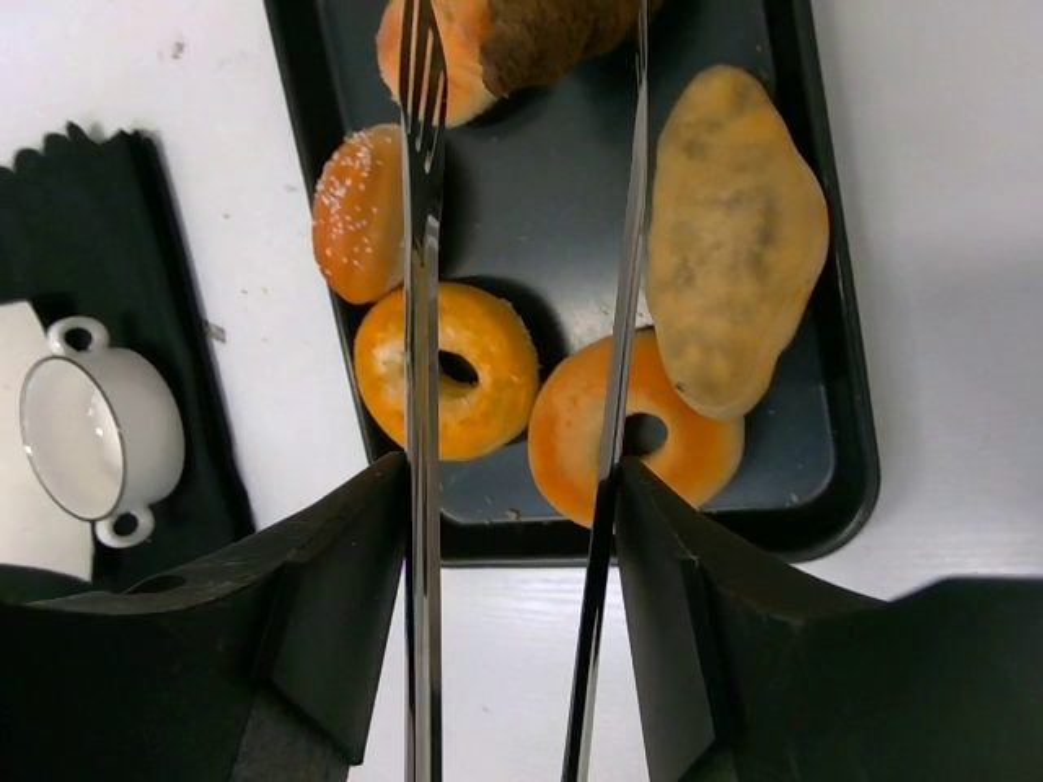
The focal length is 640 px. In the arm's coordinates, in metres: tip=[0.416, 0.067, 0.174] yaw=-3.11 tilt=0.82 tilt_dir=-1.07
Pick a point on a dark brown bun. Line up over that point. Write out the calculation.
Dark brown bun: pixel (546, 33)
Spot straight below the gripper: (653, 392)
Gap right in the picture ≈ -0.036 m
Gap up in the picture ≈ 0.131 m
Picture right, in the arm's axes = (cos(yaw), sin(yaw)) = (cos(-3.11), sin(-3.11)) = (-1.000, -0.032)
Picture up, in the arm's axes = (-sin(yaw), cos(yaw)) = (0.032, -1.000)
Move = gap right · picture right + gap up · picture up = -0.036 · (-1.000, -0.032) + 0.131 · (0.032, -1.000) = (0.040, -0.130) m
Goal = tip + move = (0.416, 0.067) + (0.040, -0.130) = (0.456, -0.063) m
Distance to move = √(0.040² + (-0.130)²) = 0.136 m
Lined up before moving (within 0.02 m)? 0.136 ≥ 0.02, so no
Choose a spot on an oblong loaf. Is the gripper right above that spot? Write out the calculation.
Oblong loaf: pixel (734, 228)
Spot straight below the gripper: (653, 392)
Gap right in the picture ≈ 0.030 m
Gap up in the picture ≈ 0.061 m
Picture right, in the arm's axes = (cos(yaw), sin(yaw)) = (cos(-3.11), sin(-3.11)) = (-1.000, -0.032)
Picture up, in the arm's axes = (-sin(yaw), cos(yaw)) = (0.032, -1.000)
Move = gap right · picture right + gap up · picture up = 0.030 · (-1.000, -0.032) + 0.061 · (0.032, -1.000) = (-0.028, -0.062) m
Goal = tip + move = (0.416, 0.067) + (-0.028, -0.062) = (0.388, 0.005) m
Distance to move = √((-0.028)² + (-0.062)²) = 0.068 m
Lined up (within 0.02 m)? 0.068 ≥ 0.02, so no
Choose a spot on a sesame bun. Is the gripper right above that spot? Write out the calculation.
Sesame bun: pixel (359, 212)
Spot straight below the gripper: (653, 392)
Gap right in the picture ≈ -0.129 m
Gap up in the picture ≈ 0.074 m
Picture right, in the arm's axes = (cos(yaw), sin(yaw)) = (cos(-3.11), sin(-3.11)) = (-1.000, -0.032)
Picture up, in the arm's axes = (-sin(yaw), cos(yaw)) = (0.032, -1.000)
Move = gap right · picture right + gap up · picture up = -0.129 · (-1.000, -0.032) + 0.074 · (0.032, -1.000) = (0.131, -0.070) m
Goal = tip + move = (0.416, 0.067) + (0.131, -0.070) = (0.547, -0.003) m
Distance to move = √(0.131² + (-0.070)²) = 0.149 m
Lined up (within 0.02 m)? 0.149 ≥ 0.02, so no
